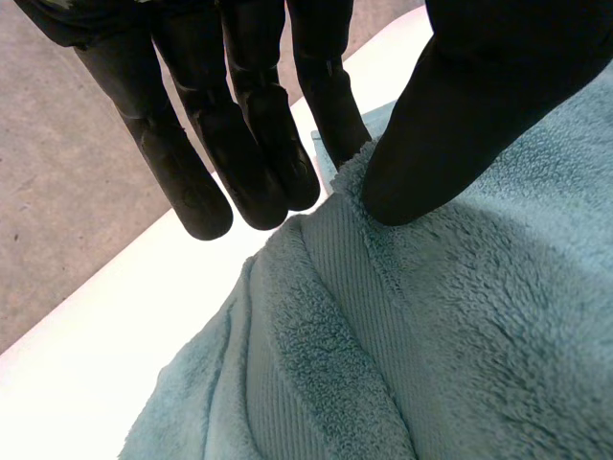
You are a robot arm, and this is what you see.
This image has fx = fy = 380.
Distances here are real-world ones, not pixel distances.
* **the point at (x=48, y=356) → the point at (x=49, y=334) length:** 5.7 centimeters
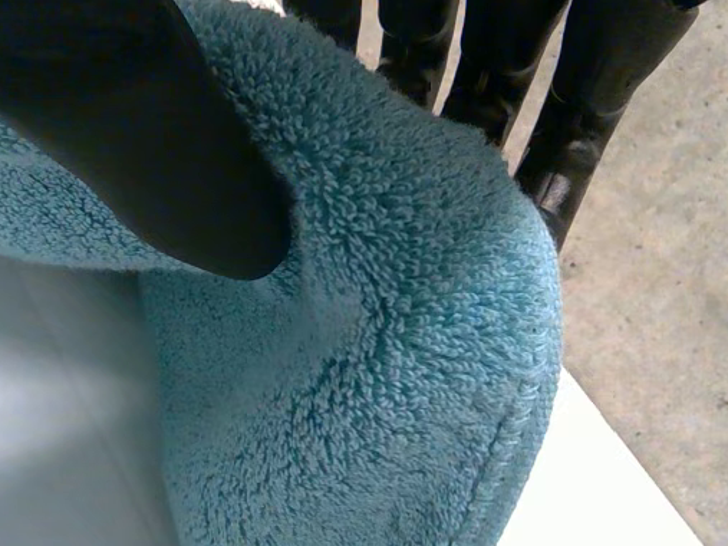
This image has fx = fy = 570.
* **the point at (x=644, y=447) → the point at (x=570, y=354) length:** 12.3 centimeters
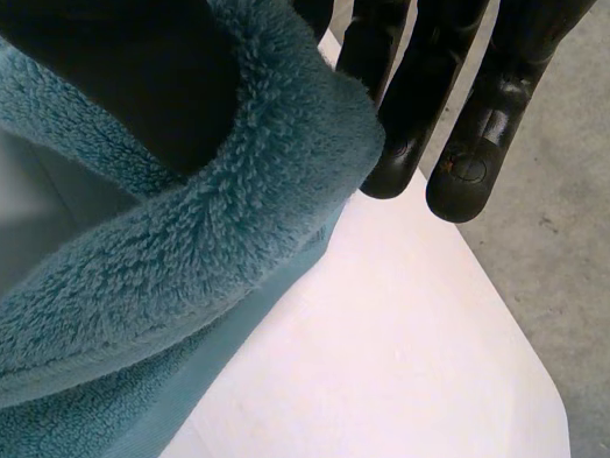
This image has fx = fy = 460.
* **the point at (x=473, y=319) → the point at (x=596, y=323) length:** 21.7 centimeters
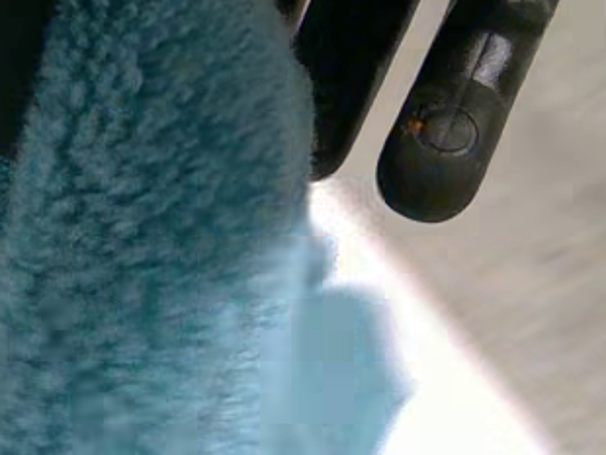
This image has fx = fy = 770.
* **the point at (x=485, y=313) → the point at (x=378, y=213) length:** 11.9 centimeters
